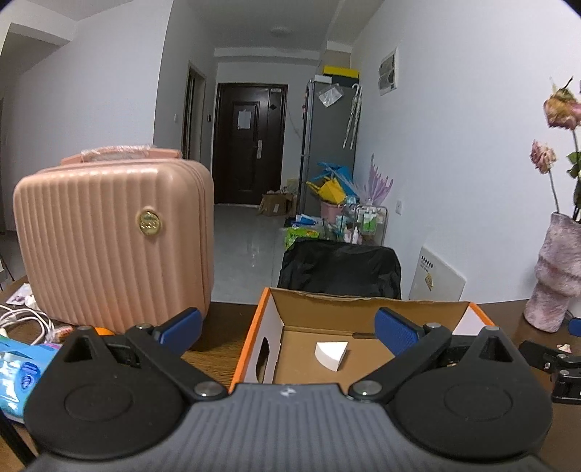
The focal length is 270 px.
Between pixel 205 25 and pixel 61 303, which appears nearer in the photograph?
pixel 61 303

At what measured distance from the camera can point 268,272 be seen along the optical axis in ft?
7.856

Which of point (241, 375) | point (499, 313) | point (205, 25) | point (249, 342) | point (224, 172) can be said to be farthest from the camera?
point (224, 172)

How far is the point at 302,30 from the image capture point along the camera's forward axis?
2801 mm

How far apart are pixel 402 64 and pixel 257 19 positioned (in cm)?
219.0

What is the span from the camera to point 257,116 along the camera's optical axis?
4172 mm

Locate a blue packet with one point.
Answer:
(22, 367)

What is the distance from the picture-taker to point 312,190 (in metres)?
2.791

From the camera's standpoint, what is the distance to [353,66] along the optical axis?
2.745 m

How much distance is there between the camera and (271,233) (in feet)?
11.112

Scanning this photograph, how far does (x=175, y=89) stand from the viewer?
2.413 metres

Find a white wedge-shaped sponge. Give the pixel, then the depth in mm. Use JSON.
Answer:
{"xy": [331, 354], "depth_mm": 320}

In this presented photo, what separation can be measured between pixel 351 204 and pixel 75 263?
2.055 meters

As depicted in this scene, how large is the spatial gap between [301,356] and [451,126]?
1280 mm

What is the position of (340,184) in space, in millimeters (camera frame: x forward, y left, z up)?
(2463, -475, 545)

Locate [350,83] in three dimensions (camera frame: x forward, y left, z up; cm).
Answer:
(251.9, -66.5, 172.5)

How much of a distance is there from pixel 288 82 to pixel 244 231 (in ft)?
8.629

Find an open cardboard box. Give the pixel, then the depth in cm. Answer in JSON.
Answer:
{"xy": [367, 309], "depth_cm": 37.3}

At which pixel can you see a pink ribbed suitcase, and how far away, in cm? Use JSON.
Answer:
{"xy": [113, 240], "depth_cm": 26.2}

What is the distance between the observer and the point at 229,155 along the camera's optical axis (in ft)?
14.302

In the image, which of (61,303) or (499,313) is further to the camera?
(499,313)
